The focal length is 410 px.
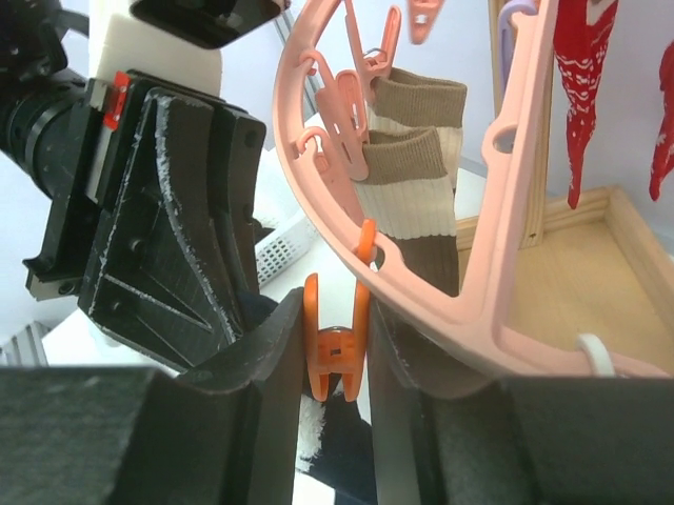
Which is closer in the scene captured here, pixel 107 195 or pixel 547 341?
pixel 107 195

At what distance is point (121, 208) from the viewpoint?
15.3cm

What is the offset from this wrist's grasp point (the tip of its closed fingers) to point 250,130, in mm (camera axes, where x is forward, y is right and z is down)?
(19, -39, -67)

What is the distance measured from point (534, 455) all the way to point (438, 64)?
0.650m

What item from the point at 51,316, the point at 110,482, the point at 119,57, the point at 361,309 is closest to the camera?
the point at 110,482

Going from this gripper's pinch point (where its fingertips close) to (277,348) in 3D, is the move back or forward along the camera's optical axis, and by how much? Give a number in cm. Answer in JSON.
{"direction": "back", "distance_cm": 5.5}

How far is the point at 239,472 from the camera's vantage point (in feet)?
0.204

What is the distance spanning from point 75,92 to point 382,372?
0.615 ft

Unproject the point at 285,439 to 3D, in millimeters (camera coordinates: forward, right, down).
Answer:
(92, -14, 41)

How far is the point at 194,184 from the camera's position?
0.153 meters

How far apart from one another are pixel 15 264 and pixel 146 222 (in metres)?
0.755

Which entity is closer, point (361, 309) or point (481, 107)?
point (361, 309)

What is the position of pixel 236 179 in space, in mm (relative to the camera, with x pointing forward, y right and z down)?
(167, -45, -30)

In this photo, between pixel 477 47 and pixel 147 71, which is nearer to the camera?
pixel 147 71

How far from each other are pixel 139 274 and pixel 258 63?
0.781 metres

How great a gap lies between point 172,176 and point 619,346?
453 millimetres

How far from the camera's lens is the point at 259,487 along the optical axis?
0.240 feet

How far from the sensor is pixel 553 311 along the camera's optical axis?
0.465m

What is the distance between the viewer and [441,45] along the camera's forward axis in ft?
1.894

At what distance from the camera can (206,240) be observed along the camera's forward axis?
0.157m

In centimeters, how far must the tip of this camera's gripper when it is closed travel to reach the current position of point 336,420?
5.3

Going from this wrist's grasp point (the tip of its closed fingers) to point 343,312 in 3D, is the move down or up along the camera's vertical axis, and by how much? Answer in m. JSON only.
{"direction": "down", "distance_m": 0.064}

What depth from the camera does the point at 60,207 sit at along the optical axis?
0.519 ft

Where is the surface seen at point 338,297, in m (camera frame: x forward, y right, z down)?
(0.590, -0.015, 0.061)

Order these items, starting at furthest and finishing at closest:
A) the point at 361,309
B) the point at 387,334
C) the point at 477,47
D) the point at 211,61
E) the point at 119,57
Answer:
the point at 477,47 > the point at 211,61 > the point at 119,57 > the point at 361,309 > the point at 387,334

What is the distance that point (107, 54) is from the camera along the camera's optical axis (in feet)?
0.479

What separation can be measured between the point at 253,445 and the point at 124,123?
0.435 feet
